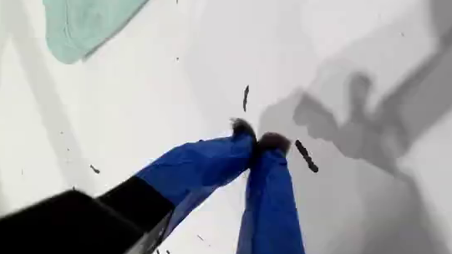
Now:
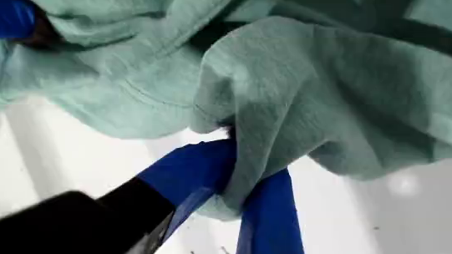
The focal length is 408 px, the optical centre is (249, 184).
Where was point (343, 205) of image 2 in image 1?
[169, 59]
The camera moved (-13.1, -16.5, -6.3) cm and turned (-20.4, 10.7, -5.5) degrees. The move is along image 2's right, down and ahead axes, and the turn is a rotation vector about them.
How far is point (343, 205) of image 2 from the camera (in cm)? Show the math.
Same point in image 1: (169, 59)
Lens distortion: small
Corrected for the turn = (169, 59) rotated by (20.4, -10.7, 5.5) degrees = (82, -158)
Shift in y = -158 − 205 = -363 px
Pixels from centre = -158 − 184 = -342 px
Depth = (focal length × move down − pixels from centre × move ahead) / shift = (408 × (-16.5) − (-342) × (-6.3)) / (-363) = (-6732 − 2154.6) / (-363) = -8886.6 / (-363) = 24.5 cm
